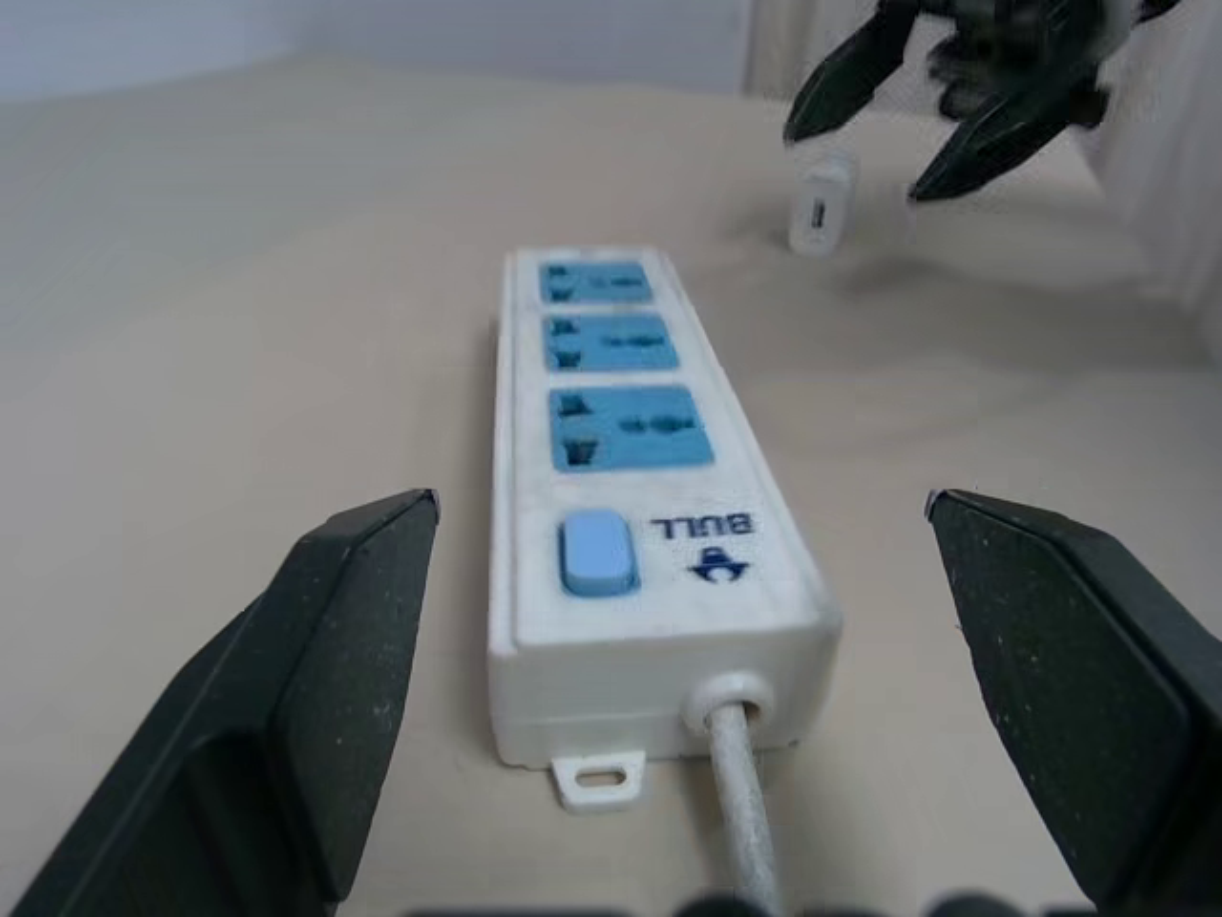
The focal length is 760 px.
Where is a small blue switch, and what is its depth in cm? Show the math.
Location: (596, 539)
Edges: (560, 554), (632, 554)
Size in the image = 632 − 560 = 72 px
Real size ≈ 1.2 cm
Depth = focal length × real size / size in the image = 760 × 1.2 / 72 = 12.7 cm
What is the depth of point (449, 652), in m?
0.162
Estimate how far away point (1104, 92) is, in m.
0.247
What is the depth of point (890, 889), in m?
0.123
